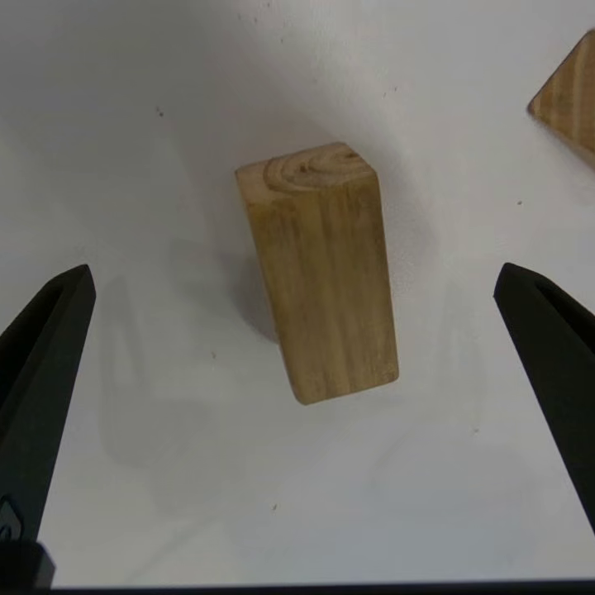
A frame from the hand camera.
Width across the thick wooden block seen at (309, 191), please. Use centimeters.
Approx. 2.9 cm.

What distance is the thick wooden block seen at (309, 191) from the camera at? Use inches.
Approx. 4.4 in.

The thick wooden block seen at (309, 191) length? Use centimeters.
Approx. 6.4 cm.

